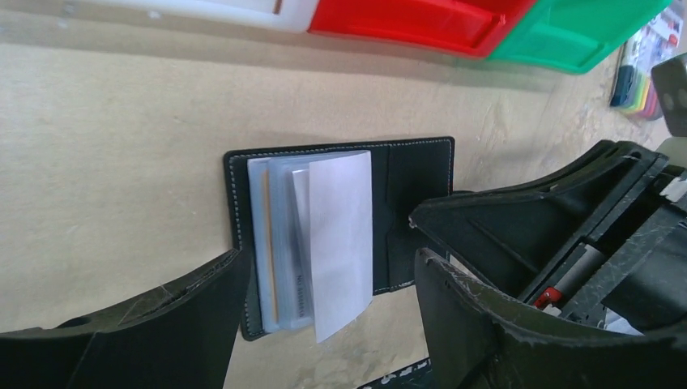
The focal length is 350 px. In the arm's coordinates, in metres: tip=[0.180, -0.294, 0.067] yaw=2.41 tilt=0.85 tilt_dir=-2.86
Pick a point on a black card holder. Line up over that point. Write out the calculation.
Black card holder: at (411, 161)
Going straight down, the gripper lands at: (292, 236)
Error right in the image: about 0.086 m
Error up in the image: about 0.037 m
Image right, in the arm's axes = (cos(yaw), sin(yaw)) = (cos(2.41), sin(2.41)) = (-0.744, 0.668)
Image up, in the arm's axes = (-sin(yaw), cos(yaw)) = (-0.668, -0.744)
Move = error right * image right + error up * image up = 0.086 * (-0.744, 0.668) + 0.037 * (-0.668, -0.744) = (-0.089, 0.030) m
New position = tip + move = (0.180, -0.294) + (-0.089, 0.030) = (0.091, -0.264) m
Distance to move = sqrt((-0.089)^2 + 0.030^2) = 0.094 m
Already lined up (within 0.02 m)? 0.094 >= 0.02, so no
